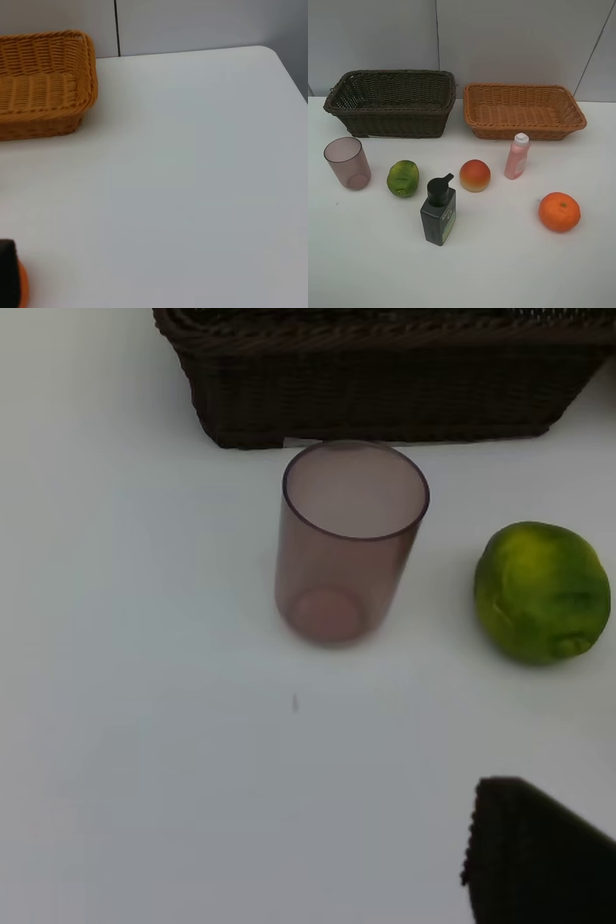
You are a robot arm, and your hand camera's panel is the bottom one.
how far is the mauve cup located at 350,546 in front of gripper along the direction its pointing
9.4in

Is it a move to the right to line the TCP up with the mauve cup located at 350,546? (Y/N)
Y

